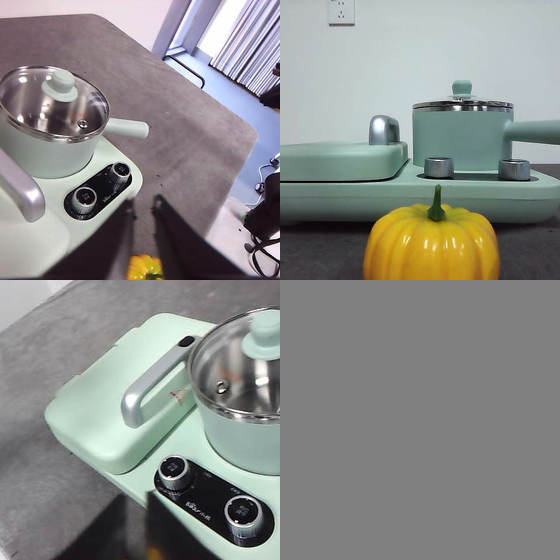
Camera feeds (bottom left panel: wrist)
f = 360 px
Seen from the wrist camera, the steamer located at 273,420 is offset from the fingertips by 4.6 inches to the right.
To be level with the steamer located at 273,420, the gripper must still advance 7.1 inches.
